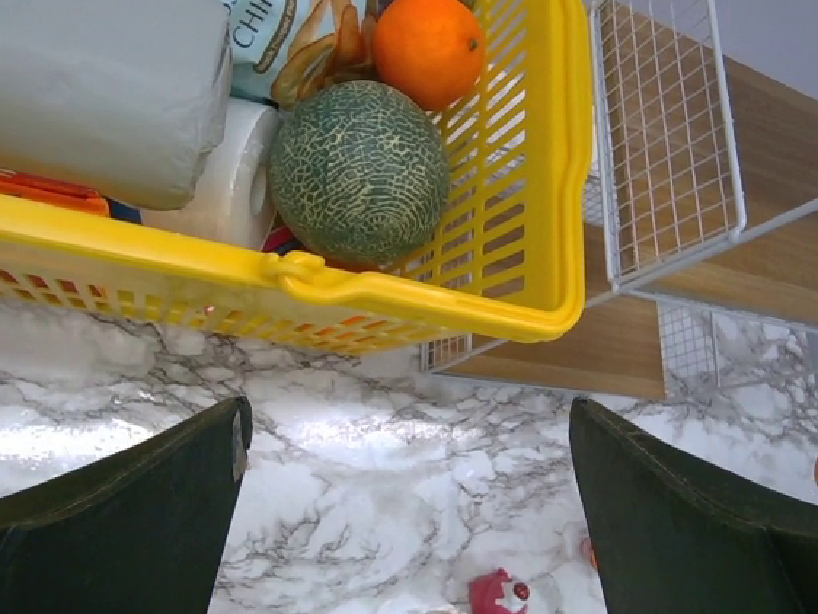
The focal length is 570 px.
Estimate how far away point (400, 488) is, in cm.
48.1
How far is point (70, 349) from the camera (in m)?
0.394
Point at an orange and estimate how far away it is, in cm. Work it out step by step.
Pixel: (430, 47)
Endpoints: (381, 14), (476, 79)
Apparent span = √((476 - 381)² + (79 - 14)²) = 115 px
True span ≈ 7.4 cm
Distance from the camera = focal length × true span / apparent span = 570 × 7.4 / 115 = 36.7 cm
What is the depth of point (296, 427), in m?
0.453
